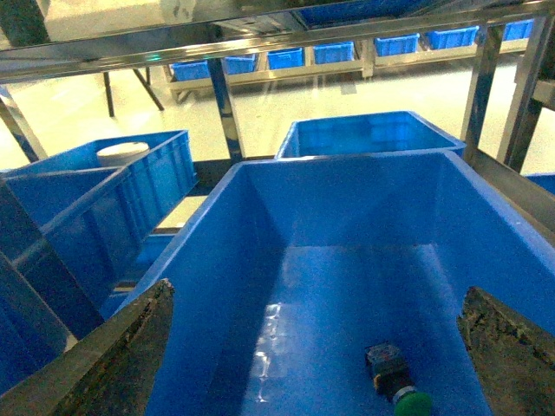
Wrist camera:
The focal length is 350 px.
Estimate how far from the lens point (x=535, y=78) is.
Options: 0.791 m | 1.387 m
0.791 m
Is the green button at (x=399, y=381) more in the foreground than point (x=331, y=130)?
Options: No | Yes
Yes
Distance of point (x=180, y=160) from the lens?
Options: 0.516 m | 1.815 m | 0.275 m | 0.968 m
0.968 m
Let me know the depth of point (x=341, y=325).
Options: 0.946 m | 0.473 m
0.473 m
